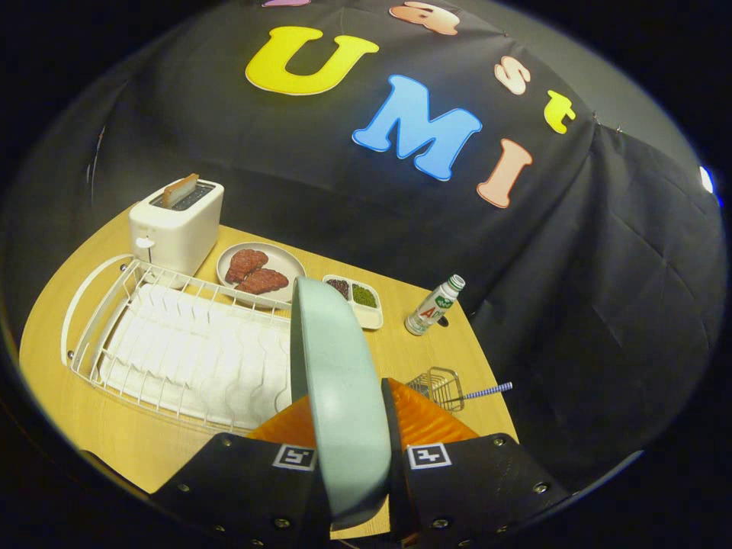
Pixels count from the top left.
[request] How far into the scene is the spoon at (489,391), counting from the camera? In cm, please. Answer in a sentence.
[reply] The spoon at (489,391) sits 35.2 cm from the camera.
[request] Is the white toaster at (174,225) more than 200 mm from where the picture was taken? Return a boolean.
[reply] true
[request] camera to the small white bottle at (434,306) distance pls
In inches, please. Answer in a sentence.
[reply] The distance from the camera to the small white bottle at (434,306) is 22.8 in.
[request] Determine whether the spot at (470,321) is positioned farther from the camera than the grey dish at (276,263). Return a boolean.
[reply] true
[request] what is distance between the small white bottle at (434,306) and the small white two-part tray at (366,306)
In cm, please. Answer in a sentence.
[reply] As the crow flies, the small white bottle at (434,306) to the small white two-part tray at (366,306) is 17.1 cm.
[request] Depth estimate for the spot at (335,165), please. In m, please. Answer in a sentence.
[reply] From where the picture was taken, the spot at (335,165) is about 0.668 m away.
